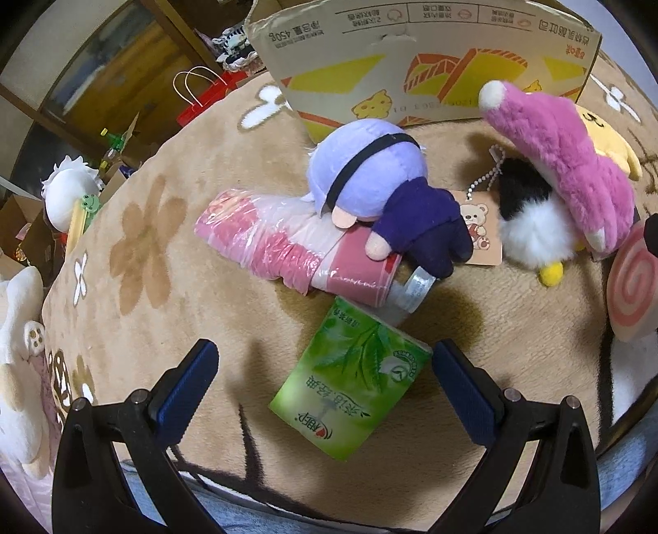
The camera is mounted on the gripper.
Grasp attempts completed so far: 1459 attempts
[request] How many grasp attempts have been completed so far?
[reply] 1459 attempts
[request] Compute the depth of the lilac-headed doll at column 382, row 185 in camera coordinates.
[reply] Looks like 11.6 cm.
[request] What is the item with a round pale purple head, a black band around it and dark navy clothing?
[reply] A plush doll
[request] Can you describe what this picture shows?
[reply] A gripper is held over a beige flowered blanket with a plush doll, a pink bottle, a green packet and other soft toys on it, with a cardboard box behind them.
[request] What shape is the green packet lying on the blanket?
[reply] It is rectangular.
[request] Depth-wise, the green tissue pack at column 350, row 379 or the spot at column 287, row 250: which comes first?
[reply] The green tissue pack is closer to the camera.
